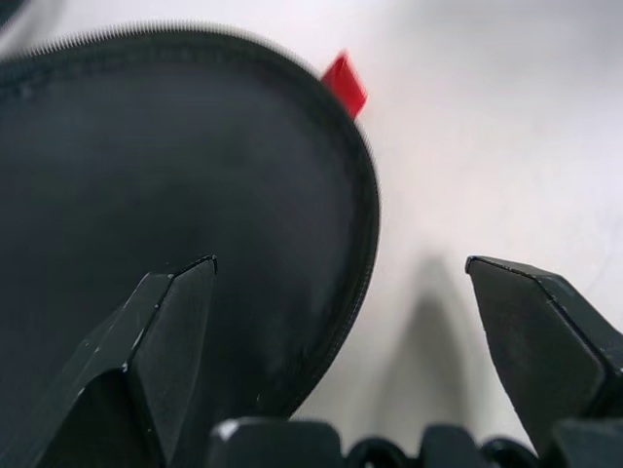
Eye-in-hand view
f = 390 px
Operator: Who's farther from the camera here, the point at (199, 79) or the point at (248, 335)?
a. the point at (248, 335)
b. the point at (199, 79)
Robot: b. the point at (199, 79)
Operator: How far off is the point at (248, 335) from the point at (374, 446)?
a. 6 cm
b. 4 cm
Robot: a. 6 cm
Operator: Is the point at (478, 259) more in the foreground than the point at (76, 376)?
a. Yes
b. No
Robot: b. No
Operator: If I drew a straight line from the point at (478, 259) to the point at (76, 376), how long would it be?
a. 9 cm
b. 3 cm
c. 1 cm
d. 5 cm
Robot: a. 9 cm
